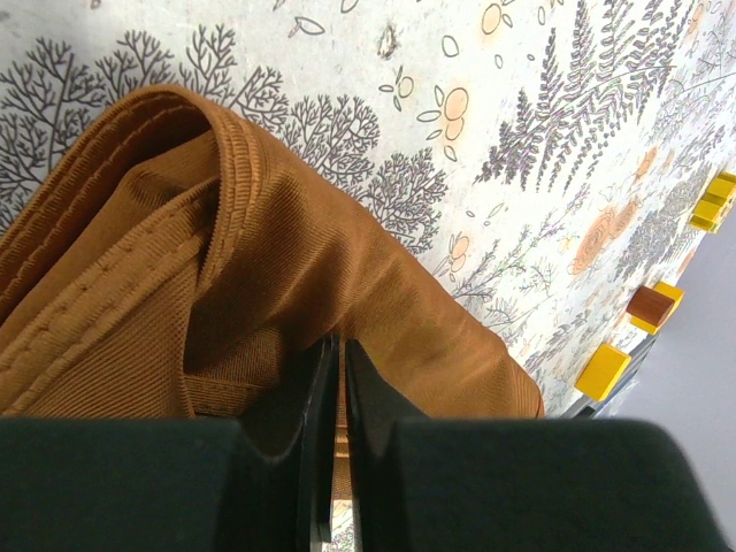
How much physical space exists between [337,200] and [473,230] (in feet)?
0.301

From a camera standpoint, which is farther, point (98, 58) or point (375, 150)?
point (375, 150)

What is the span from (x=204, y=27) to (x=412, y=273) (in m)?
0.089

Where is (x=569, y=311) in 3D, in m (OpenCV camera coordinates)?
(0.138, 0.024, 0.344)

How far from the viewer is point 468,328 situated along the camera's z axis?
196 millimetres

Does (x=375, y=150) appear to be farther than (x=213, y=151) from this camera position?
Yes

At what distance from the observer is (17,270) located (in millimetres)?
80

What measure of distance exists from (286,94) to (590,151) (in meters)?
0.178

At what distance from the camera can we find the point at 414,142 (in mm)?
142

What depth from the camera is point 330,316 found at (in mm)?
129

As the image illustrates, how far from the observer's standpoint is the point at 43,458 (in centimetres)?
3.2

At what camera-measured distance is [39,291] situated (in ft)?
0.263

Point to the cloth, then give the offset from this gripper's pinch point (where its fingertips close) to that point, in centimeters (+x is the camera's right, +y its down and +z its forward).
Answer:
[314,265], offset (-0.3, -2.3, -3.6)

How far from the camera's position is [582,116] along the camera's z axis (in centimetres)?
21.1

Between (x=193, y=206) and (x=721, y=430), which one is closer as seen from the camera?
(x=193, y=206)

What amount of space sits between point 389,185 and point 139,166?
0.247 feet

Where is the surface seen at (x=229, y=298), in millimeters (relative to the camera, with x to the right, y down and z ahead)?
(-29, 5, 103)

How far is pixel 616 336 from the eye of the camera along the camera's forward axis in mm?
518
